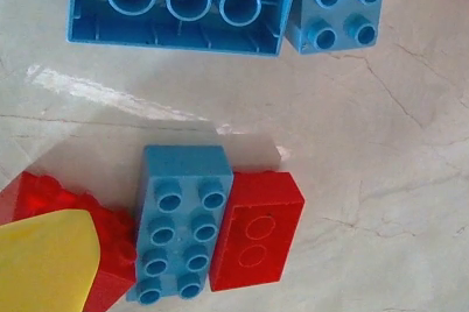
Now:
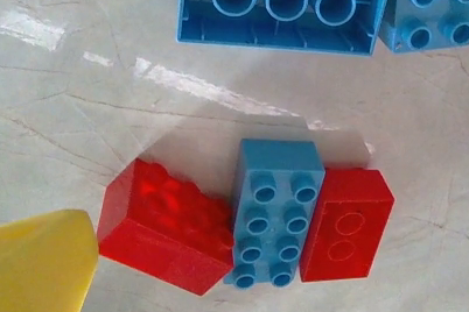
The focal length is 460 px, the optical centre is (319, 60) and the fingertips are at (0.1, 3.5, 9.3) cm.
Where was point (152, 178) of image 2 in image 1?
[42, 192]
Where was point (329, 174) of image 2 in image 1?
[238, 178]
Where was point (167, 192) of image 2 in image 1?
[60, 207]
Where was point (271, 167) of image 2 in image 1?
[176, 173]
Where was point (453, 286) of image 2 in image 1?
[366, 284]
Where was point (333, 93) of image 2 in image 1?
[240, 95]
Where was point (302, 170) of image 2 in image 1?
[210, 175]
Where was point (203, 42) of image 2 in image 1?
[98, 42]
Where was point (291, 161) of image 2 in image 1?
[198, 166]
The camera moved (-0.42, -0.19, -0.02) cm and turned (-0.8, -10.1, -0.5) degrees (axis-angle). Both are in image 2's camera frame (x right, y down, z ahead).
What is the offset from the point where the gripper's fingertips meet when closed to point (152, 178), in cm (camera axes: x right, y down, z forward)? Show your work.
Match in image 1: (42, 192)
Lens distortion: small
With the camera's turn undone = (42, 192) rotated by (0.8, 10.1, 0.5) degrees = (143, 173)
Shift in x = 143 - 152 = -9 px, too small to triangulate
Depth ≈ 17.2 cm
Right of the camera = (x - centre x) · depth / focal length = (152 - 319) · 17.2 / 460 = -6.2 cm
Down from the camera = (y - centre y) · depth / focal length = (178 - 60) · 17.2 / 460 = 4.4 cm
From the fingertips = (right, down, depth) - fingertips = (-6.2, 4.4, 17.2) - (0.1, 3.5, 9.3) = (-6.3, 0.9, 7.9) cm
Between the fingers? no
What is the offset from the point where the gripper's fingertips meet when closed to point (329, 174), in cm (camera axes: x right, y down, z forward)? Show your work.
Match in image 1: (238, 178)
Lens distortion: small
With the camera's turn undone = (238, 178) rotated by (0.8, 10.1, 0.5) degrees = (319, 169)
Shift in x = 319 - 329 = -10 px
Pixels from centre = 319 - 319 = 0 px
Depth = (focal length · move right - pixels from centre · move ahead) / shift = (460 · (-0.42) - 0 · (-0.02)) / (-10) = (-193.2 - 0) / (-10) = -193.2 / (-10) = 19.3 cm
Right of the camera = (x - centre x) · depth / focal length = (329 - 319) · 19.3 / 460 = 0.4 cm
Down from the camera = (y - centre y) · depth / focal length = (174 - 60) · 19.3 / 460 = 4.8 cm
From the fingertips = (right, down, depth) - fingertips = (0.4, 4.8, 19.3) - (0.1, 3.5, 9.3) = (0.3, 1.3, 10.0) cm
Between the fingers? no
